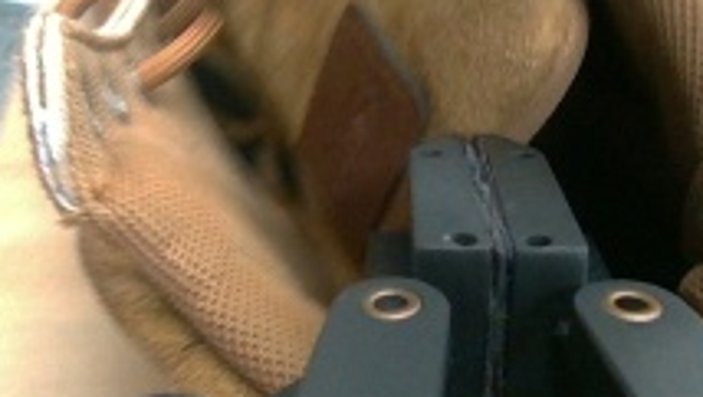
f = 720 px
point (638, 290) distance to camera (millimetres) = 77
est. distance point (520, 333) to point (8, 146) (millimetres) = 199
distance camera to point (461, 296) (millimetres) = 85
